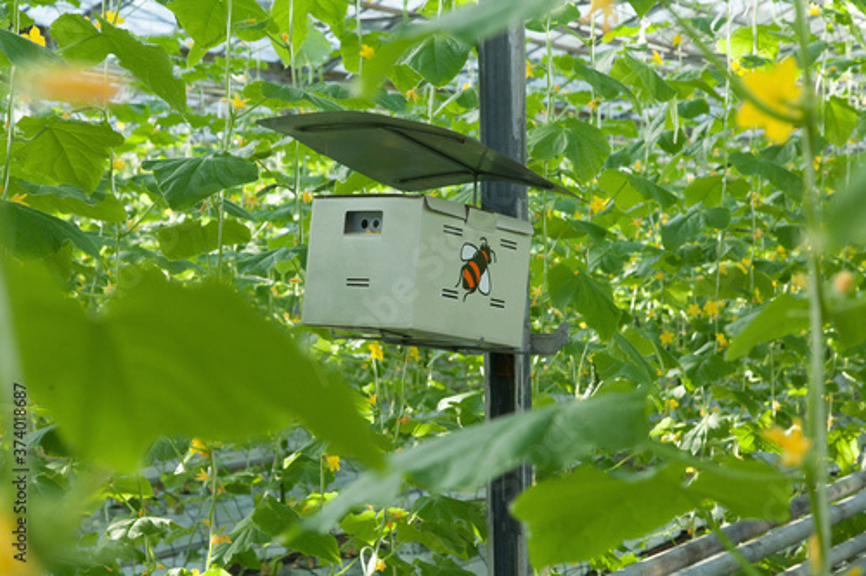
**please estimate depth for the green leaf @ (501, 448)
A rough figure will do.**
Seen from the camera, the green leaf @ (501, 448) lies at a depth of 92 cm.

**distance camera the hive lid @ (404, 149)
A rough figure will do.**
The hive lid @ (404, 149) is at a depth of 163 cm.

**Camera distance of the yellow flower @ (70, 85)? A rough figure will do.**
In camera coordinates, the yellow flower @ (70, 85) has a depth of 69 cm.

**The green leaf @ (501, 448) and the yellow flower @ (70, 85): which is the larger item?**
Of the green leaf @ (501, 448) and the yellow flower @ (70, 85), the bigger one in real life is the green leaf.

